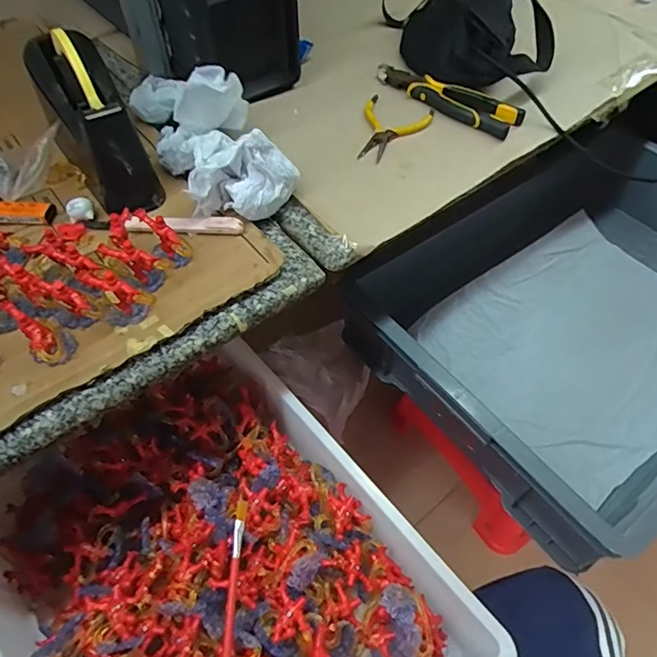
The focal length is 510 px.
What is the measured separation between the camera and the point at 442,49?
657 millimetres

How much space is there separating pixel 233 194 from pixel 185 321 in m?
0.14

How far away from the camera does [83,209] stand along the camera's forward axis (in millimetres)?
524

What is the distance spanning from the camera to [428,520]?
110.8cm

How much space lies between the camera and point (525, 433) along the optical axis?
2.145ft

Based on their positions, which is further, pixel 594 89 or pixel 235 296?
pixel 594 89

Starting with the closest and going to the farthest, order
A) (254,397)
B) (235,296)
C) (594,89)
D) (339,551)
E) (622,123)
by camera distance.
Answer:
(235,296)
(339,551)
(254,397)
(594,89)
(622,123)

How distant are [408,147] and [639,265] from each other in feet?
1.67

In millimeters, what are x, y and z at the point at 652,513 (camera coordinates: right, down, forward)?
(307, 176, 486)

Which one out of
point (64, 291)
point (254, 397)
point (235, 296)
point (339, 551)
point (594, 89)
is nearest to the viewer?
point (64, 291)

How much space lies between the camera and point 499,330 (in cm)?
74.4

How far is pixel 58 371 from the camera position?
41.7cm

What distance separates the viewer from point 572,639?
1.560 feet

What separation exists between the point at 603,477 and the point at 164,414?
0.53 m

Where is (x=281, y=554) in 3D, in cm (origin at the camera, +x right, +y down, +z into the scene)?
(-4.6, 22.1, 50.1)

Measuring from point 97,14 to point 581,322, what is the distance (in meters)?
0.88

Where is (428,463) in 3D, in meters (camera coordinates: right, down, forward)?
(0.223, 0.301, 1.143)

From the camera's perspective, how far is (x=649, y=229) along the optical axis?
913 millimetres

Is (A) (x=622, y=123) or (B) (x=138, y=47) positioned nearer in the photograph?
(B) (x=138, y=47)

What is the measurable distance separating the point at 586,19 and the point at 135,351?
83.7cm

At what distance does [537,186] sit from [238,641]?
719 mm

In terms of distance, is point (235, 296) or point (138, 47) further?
point (138, 47)

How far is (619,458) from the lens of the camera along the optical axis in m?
0.65
